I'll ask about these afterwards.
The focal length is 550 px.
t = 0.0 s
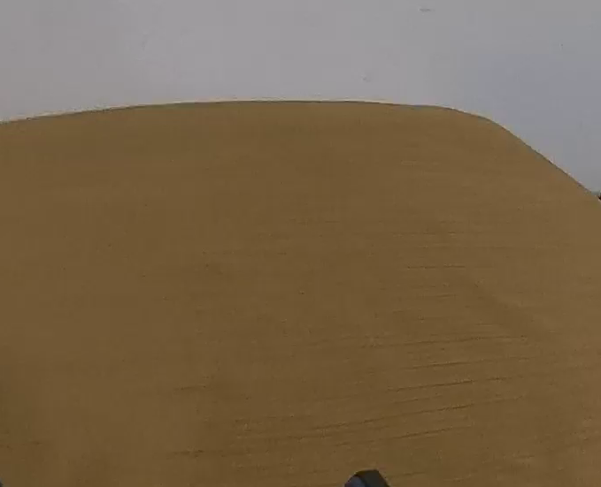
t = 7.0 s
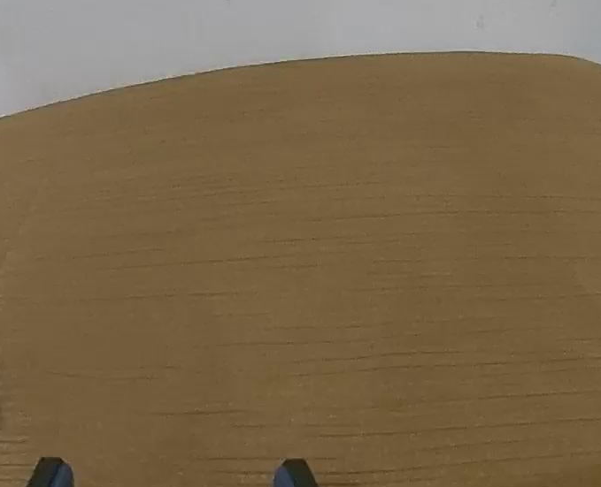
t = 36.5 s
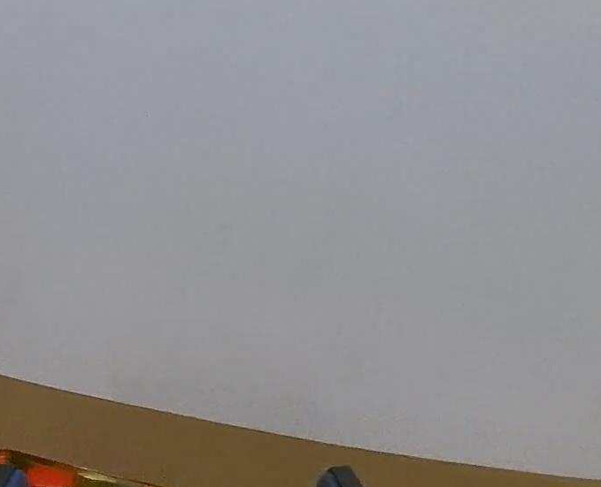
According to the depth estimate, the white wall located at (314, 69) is 63 centimetres from the camera.
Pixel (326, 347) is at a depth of 66 centimetres.
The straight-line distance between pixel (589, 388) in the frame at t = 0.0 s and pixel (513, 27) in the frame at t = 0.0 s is 45 centimetres.
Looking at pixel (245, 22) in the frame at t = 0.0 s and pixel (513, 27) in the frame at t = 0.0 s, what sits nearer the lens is pixel (245, 22) in the frame at t = 0.0 s.
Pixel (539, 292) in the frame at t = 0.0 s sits 26 centimetres from the camera.
